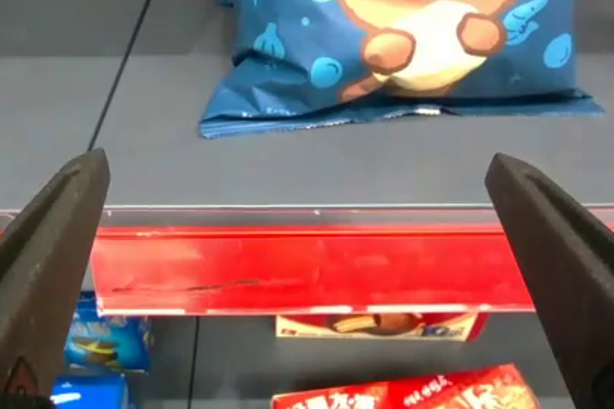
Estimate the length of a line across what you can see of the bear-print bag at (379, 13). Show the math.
Real size ≈ 15.5 cm
Endpoints: (239, 23), (572, 1)
Apparent size = √((572 - 239)² + (23 - 1)²) = 334 px
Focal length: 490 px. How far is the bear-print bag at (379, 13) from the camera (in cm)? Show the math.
Depth = focal length · real size / apparent size = 490 · 15.5 / 334 = 22.7 cm
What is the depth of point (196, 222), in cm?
21.3
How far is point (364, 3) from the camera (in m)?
0.221
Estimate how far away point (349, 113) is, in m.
0.256
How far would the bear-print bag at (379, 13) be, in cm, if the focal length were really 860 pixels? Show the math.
Depth = focal length · real size / apparent size = 860 · 15.5 / 334 = 39.9 cm
